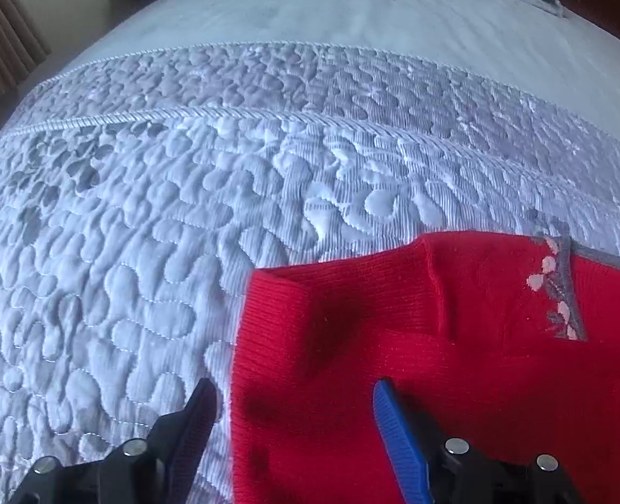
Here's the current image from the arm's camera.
**Question:** What depth does the camera see the small red knit sweater at (481,389) at? A rough figure will do.
**Answer:** 5 inches.

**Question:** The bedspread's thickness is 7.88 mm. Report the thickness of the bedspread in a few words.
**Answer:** 7.88 mm

**Question:** Compare the surface at (279,409) with the grey-white quilted bedspread at (108,254): which one is closer to the camera?
**Answer:** The surface at (279,409).

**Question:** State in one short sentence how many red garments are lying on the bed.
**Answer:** There is one red garment on the bed.

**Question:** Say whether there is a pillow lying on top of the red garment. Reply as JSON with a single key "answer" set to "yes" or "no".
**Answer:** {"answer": "no"}

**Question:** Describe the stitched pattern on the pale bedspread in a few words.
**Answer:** Wavy, meandering quilted stitching

